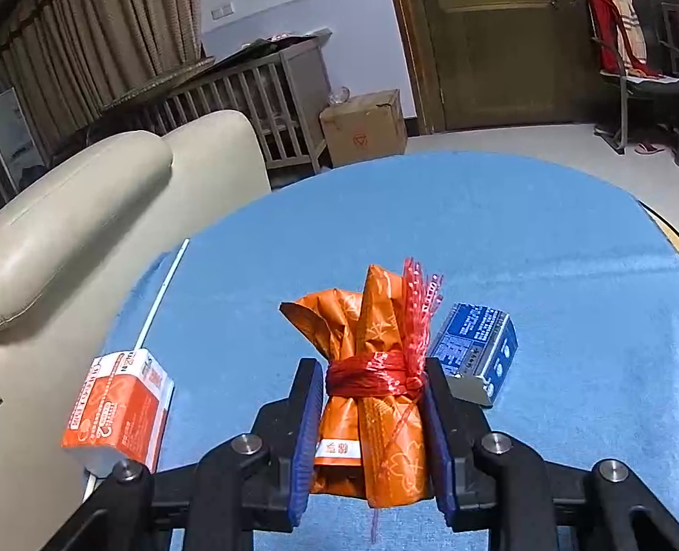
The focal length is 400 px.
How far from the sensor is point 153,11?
2263mm

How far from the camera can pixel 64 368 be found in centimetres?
48.0

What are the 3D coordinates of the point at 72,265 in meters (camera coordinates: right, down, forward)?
(-0.412, -0.014, 0.510)

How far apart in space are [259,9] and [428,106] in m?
1.365

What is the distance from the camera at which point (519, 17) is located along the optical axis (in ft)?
6.333

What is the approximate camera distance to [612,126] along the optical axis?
6.720ft

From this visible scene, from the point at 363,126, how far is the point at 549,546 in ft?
7.664

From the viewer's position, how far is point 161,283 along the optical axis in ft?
2.064

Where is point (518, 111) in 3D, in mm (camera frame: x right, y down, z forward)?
(1217, -1125, 2351)

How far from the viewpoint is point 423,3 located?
2.040m

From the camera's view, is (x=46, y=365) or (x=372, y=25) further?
(x=372, y=25)

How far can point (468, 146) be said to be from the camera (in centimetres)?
226.9

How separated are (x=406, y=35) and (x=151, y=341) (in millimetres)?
2413

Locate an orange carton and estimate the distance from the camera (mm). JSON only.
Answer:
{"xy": [120, 410], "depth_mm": 328}

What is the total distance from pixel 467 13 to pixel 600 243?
7.592 ft

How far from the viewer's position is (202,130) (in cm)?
86.7

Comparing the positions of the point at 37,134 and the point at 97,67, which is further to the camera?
the point at 37,134

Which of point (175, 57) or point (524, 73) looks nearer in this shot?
point (524, 73)

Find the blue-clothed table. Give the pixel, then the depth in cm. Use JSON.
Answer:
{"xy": [560, 244], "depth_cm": 45.0}

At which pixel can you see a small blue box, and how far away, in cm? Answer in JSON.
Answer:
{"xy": [471, 350], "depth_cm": 31.9}
